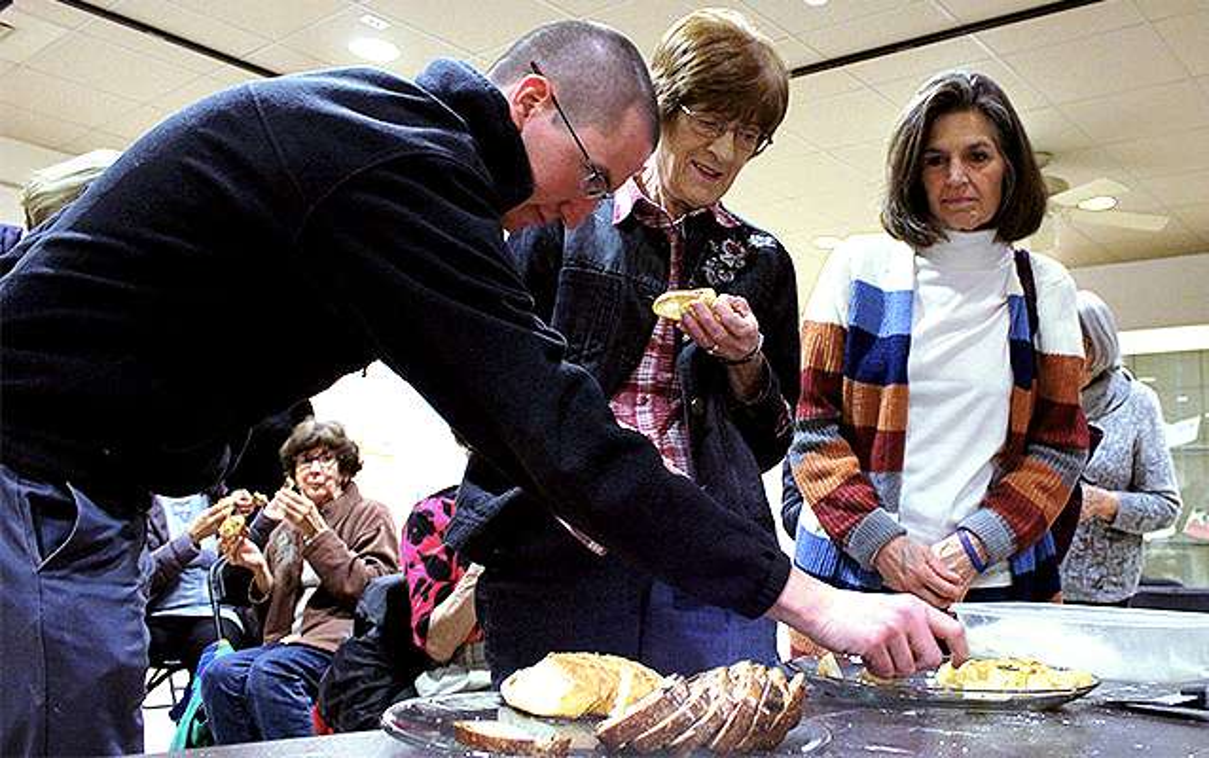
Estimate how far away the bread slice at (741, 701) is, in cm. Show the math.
Opposite edges: (750, 662), (726, 753)
Real size ≈ 6.2 cm
Apparent size = √((750 − 726)² + (753 − 662)²) = 94 px
Focal length ≈ 1170 px
Distance = focal length × real size / apparent size = 1170 × 6.2 / 94 = 77.2 cm
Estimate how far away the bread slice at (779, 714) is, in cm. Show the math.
Opposite edges: (783, 669), (763, 751)
Real size ≈ 5.8 cm
Apparent size = √((783 − 763)² + (751 − 669)²) = 84 px
Distance = focal length × real size / apparent size = 1170 × 5.8 / 84 = 80.8 cm
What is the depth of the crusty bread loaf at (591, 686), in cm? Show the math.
Opposite edges: (500, 685), (660, 685)
Real size ≈ 11.6 cm
Apparent size = 660 − 500 = 160 px
Distance = focal length × real size / apparent size = 1170 × 11.6 / 160 = 84.8 cm
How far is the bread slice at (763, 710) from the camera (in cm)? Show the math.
Opposite edges: (780, 667), (749, 752)
Real size ≈ 6.0 cm
Apparent size = √((780 − 749)² + (752 − 667)²) = 90 px
Distance = focal length × real size / apparent size = 1170 × 6.0 / 90 = 78.0 cm
